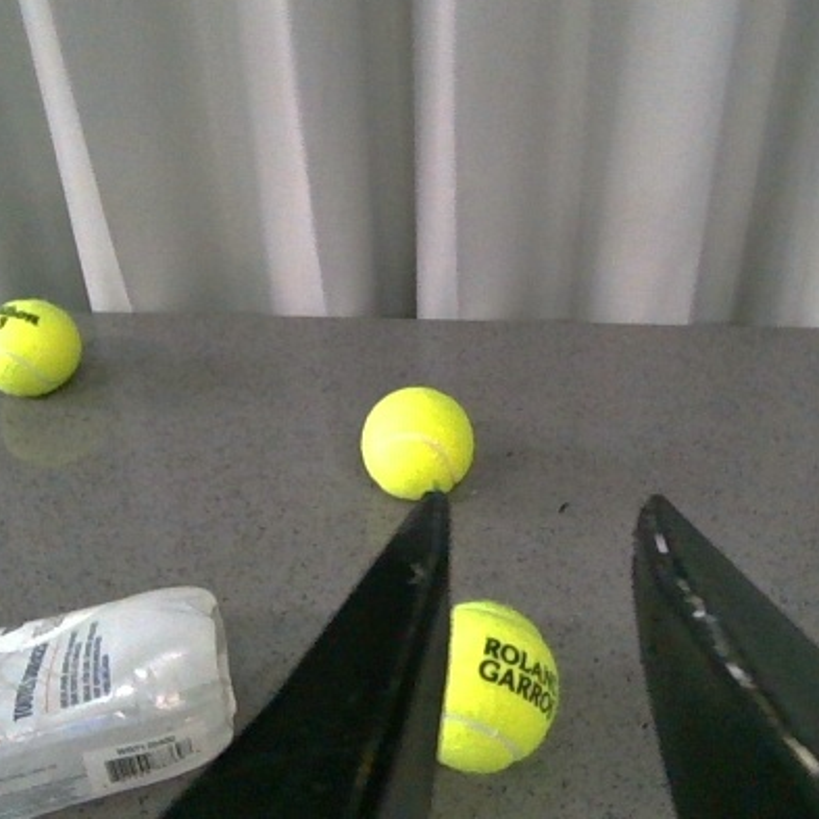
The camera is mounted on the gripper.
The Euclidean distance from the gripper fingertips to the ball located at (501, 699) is 263mm.
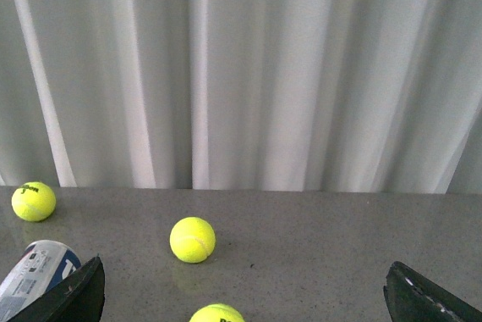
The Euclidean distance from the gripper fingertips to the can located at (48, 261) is 375mm.
